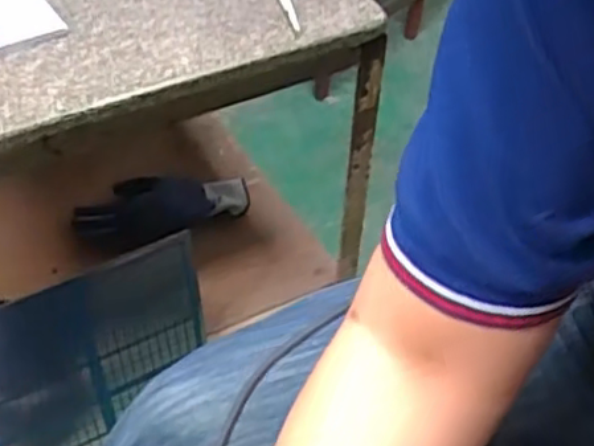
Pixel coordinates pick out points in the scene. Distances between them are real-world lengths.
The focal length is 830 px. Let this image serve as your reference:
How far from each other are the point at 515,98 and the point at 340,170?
1154 millimetres

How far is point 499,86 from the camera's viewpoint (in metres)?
0.295

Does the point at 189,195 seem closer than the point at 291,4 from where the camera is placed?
No

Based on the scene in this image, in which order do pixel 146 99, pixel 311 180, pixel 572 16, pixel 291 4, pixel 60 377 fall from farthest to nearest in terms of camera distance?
pixel 311 180 > pixel 60 377 > pixel 291 4 > pixel 146 99 > pixel 572 16

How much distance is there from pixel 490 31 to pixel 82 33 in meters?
0.486

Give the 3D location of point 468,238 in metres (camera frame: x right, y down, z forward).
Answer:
(0.065, 0.006, 0.316)

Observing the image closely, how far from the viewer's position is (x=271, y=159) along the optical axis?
143.2 centimetres

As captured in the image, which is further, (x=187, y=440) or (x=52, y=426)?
(x=52, y=426)

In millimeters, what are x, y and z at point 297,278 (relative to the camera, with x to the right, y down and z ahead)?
(0, 68, 1012)

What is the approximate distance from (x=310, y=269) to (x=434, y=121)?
704 mm

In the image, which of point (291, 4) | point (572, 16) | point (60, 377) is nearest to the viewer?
point (572, 16)

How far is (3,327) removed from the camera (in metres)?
0.744

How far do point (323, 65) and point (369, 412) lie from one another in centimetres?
44.2

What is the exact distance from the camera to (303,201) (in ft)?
4.512

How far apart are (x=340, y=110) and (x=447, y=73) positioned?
125.2 cm

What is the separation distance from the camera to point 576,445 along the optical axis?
0.520 meters

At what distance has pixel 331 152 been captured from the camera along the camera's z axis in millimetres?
1471

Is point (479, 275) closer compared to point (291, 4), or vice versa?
point (479, 275)

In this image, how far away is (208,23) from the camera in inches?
28.55

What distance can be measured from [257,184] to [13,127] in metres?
0.536

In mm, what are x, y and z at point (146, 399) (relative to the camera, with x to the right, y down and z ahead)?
(-100, 116, 543)

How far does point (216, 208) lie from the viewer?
1.078 m

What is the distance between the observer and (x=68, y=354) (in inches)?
32.07
